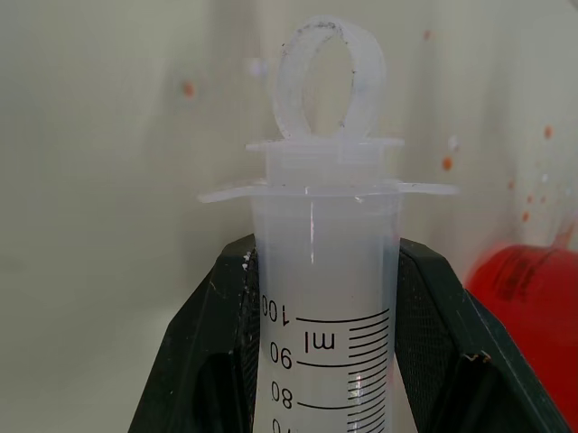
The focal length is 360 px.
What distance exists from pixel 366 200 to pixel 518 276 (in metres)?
0.12

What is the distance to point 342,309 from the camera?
0.265 feet

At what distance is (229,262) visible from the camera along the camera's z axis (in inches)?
3.21

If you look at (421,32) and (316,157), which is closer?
(316,157)

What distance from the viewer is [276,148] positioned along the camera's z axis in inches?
3.29

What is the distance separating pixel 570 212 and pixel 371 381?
230 mm

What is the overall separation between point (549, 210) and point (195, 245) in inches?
9.00

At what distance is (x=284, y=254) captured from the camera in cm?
8.3

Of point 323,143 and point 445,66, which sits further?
point 445,66

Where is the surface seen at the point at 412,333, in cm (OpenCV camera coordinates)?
(2.7, 2.5, 7.6)

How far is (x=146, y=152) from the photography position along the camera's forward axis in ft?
0.28

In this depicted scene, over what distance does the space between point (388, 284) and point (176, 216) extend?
0.05 metres

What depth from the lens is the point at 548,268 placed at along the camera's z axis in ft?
0.49

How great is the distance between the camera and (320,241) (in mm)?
80

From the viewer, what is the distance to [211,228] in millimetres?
85

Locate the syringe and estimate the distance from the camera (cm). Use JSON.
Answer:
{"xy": [327, 298], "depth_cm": 8.1}

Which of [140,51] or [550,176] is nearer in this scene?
[140,51]

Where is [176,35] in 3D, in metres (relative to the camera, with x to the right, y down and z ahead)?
(-0.028, -0.045, 0.086)
